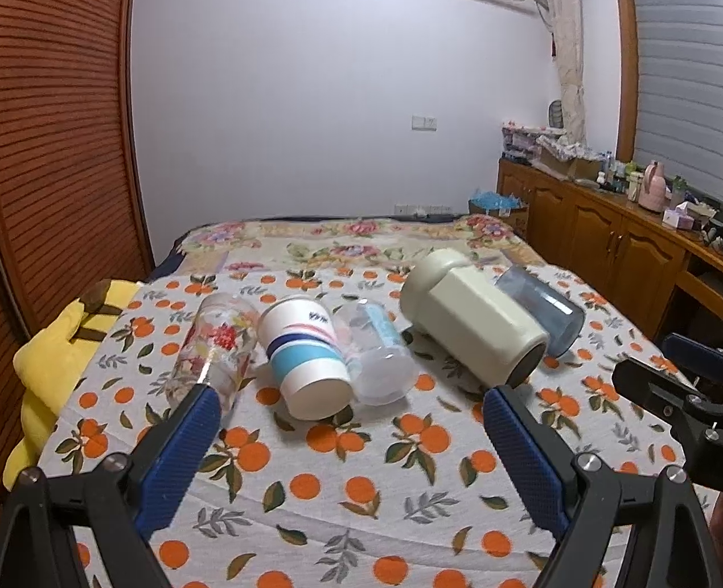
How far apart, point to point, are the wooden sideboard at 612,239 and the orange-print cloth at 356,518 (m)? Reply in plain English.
A string stretched from the wooden sideboard at 612,239 to the orange-print cloth at 356,518 would measure 1.67 metres.

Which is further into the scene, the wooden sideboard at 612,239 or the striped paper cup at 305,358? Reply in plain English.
From the camera's viewpoint, the farther of the wooden sideboard at 612,239 and the striped paper cup at 305,358 is the wooden sideboard.

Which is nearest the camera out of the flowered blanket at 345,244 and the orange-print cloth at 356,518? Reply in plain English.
Between the flowered blanket at 345,244 and the orange-print cloth at 356,518, the one more in the foreground is the orange-print cloth.

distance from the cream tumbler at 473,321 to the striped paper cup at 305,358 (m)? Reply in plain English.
Measured in 3D, the distance from the cream tumbler at 473,321 to the striped paper cup at 305,358 is 0.14 metres.

